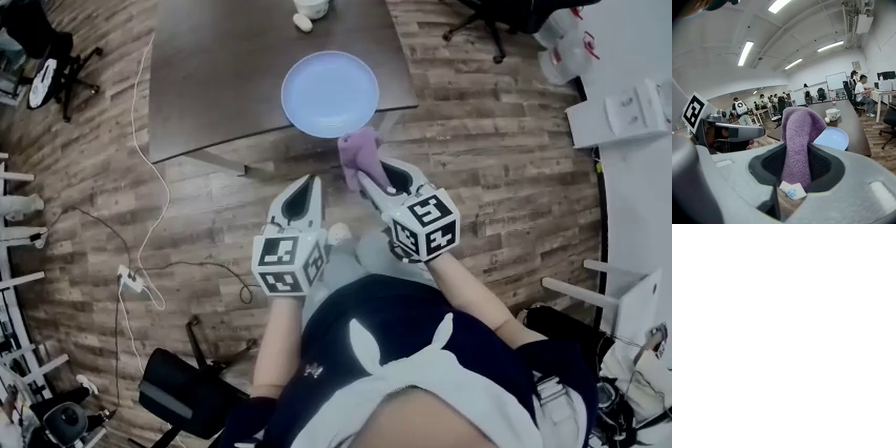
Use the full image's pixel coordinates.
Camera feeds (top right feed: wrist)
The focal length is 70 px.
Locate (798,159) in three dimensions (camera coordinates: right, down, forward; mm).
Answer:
(19, 68, 81)

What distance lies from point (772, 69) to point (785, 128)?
5.471 meters

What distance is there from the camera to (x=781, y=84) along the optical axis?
5058 millimetres

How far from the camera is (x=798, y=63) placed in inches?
161.25

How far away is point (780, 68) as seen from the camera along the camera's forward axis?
4.692m

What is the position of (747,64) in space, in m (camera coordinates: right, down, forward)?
(-2.192, -2.632, 3.125)

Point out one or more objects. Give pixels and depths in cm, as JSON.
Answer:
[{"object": "plate", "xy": [831, 138], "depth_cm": 31.9}, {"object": "cloth", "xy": [799, 140], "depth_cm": 9.0}]

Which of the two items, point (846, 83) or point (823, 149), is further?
point (846, 83)

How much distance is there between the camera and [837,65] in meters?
2.693

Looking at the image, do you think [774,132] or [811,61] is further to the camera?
[811,61]

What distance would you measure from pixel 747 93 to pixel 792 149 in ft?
18.193

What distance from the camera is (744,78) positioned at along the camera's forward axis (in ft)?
10.832

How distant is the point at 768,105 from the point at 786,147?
4.122 m

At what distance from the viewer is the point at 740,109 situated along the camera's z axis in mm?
2082

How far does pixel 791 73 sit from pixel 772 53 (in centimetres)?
268.1

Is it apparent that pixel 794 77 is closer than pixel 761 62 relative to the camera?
No

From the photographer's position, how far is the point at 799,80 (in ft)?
16.087

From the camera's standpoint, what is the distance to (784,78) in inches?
206.97
